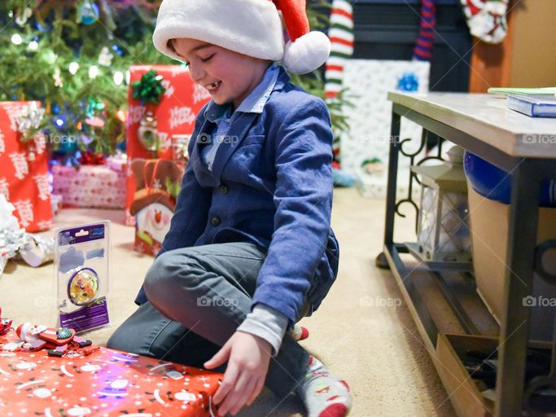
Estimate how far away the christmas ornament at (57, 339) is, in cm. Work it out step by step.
Edges: (15, 335), (91, 345)
Real size ≈ 12.7 cm
Size in the image = sqrt((91 - 15)^2 + (345 - 335)^2) = 77 px
Focal length ≈ 610 px
Distance = focal length * real size / size in the image = 610 * 12.7 / 77 = 100.6 cm
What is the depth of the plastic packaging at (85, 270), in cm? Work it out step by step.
Edges: (82, 224), (82, 332)
Real size ≈ 23.4 cm
Size in the image = 332 - 224 = 108 px
Distance = focal length * real size / size in the image = 610 * 23.4 / 108 = 132.2 cm
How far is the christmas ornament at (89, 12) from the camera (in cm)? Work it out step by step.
Edges: (87, 0), (87, 25)
Real size ≈ 9.7 cm
Size in the image = 25 - 0 = 25 px
Distance = focal length * real size / size in the image = 610 * 9.7 / 25 = 236.7 cm
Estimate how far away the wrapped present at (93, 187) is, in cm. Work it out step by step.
Edges: (53, 186), (125, 187)
Real size ≈ 28.8 cm
Size in the image = sqrt((125 - 53)^2 + (187 - 186)^2) = 72 px
Distance = focal length * real size / size in the image = 610 * 28.8 / 72 = 244.0 cm
